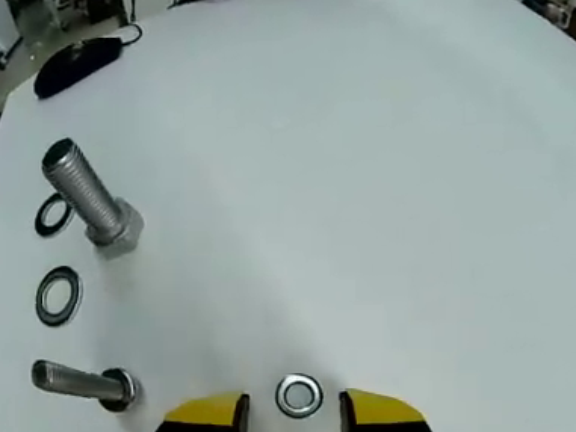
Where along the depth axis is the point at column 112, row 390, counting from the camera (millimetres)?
About 98 mm.

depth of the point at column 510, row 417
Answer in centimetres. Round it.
About 10 cm.

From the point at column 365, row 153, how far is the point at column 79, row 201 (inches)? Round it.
About 6 in.

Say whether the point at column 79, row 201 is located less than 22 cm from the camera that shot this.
Yes.

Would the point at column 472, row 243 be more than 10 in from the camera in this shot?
No.

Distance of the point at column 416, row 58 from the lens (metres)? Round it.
About 0.27 m.

